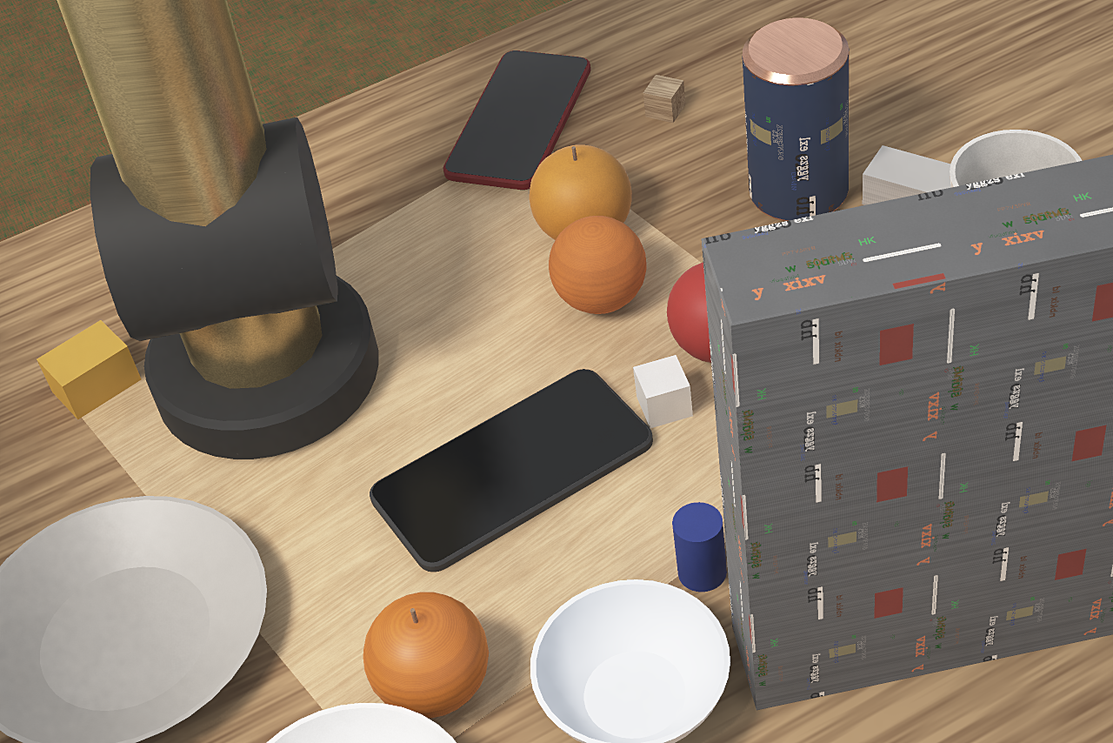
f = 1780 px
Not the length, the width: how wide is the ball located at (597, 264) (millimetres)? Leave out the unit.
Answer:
60
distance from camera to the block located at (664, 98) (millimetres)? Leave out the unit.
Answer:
1252
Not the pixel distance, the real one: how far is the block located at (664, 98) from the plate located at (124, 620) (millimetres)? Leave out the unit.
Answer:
520
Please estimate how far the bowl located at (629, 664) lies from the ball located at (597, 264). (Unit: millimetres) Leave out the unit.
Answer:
265
